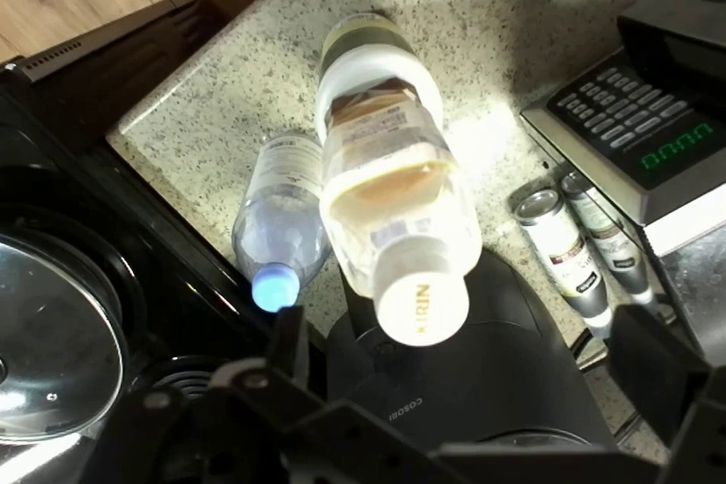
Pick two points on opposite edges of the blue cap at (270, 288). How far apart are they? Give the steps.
True size ≈ 3.2 cm
Edges: (252, 288), (299, 288)
Size in the image = 299 - 252 = 47 px
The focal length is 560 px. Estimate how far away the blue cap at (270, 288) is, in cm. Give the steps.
Distance from the camera = focal length * true size / size in the image = 560 * 3.2 / 47 = 38.1 cm
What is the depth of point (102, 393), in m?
0.60
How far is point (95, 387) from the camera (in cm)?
59.6
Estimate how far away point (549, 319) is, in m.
0.63
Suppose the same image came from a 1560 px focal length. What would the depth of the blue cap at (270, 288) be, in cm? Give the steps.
Distance from the camera = focal length * true size / size in the image = 1560 * 3.2 / 47 = 106.2 cm
